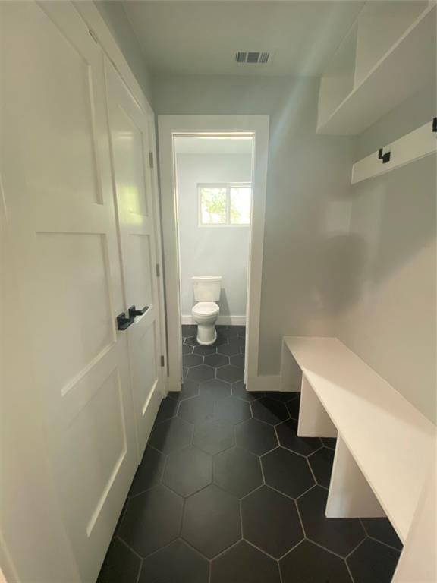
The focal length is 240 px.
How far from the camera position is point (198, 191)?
10.6 feet

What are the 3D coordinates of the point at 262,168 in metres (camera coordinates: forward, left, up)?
(1.69, -0.32, 0.88)

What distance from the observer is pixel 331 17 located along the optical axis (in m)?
1.17

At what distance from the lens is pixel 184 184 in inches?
125

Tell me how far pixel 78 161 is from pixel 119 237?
358 mm

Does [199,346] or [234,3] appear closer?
[234,3]

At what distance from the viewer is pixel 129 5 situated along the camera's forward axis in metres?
1.11

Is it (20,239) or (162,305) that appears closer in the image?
(20,239)

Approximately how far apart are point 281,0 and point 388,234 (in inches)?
48.8

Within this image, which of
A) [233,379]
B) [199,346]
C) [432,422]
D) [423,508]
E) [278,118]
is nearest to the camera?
[423,508]

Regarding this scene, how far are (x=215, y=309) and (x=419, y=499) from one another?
8.07 feet

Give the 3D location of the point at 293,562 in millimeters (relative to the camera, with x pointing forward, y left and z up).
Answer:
(1027, -328, -1180)

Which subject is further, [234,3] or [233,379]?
[233,379]

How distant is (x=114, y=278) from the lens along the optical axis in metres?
1.08

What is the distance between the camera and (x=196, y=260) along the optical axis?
3369mm

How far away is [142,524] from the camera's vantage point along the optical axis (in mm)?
1156

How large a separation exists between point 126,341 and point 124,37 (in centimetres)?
151

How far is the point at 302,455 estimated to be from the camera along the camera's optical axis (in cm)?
154

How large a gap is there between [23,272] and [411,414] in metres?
1.63

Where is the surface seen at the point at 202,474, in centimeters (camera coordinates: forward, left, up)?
(140, 10, -109)

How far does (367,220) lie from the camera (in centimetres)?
154

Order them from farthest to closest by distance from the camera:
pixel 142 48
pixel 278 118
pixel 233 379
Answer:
pixel 233 379
pixel 278 118
pixel 142 48

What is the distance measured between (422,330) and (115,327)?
56.0 inches
